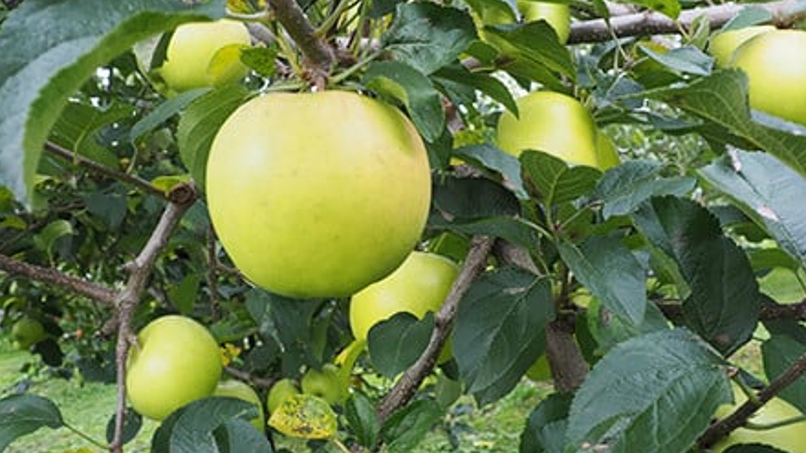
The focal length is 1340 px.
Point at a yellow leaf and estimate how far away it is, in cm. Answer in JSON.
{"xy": [304, 417], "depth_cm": 75.4}
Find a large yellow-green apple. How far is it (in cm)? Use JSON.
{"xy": [317, 191], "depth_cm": 57.0}
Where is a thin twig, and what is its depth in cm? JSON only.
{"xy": [403, 384], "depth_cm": 79.3}
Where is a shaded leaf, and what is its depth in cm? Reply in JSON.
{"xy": [640, 411], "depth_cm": 56.1}
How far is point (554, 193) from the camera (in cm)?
70.1
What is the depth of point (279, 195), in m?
0.572
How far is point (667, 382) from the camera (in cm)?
57.0
